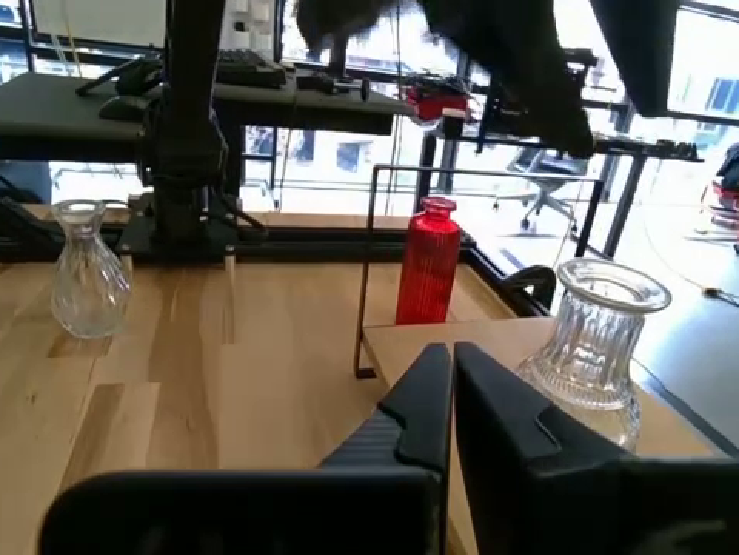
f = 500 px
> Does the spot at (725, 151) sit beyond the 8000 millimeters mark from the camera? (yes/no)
no
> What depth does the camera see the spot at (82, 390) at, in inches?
15 inches
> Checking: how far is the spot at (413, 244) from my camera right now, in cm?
48 centimeters
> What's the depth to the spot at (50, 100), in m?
1.02 meters
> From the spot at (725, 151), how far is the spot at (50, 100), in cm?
506 centimeters
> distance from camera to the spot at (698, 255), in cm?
352 centimeters
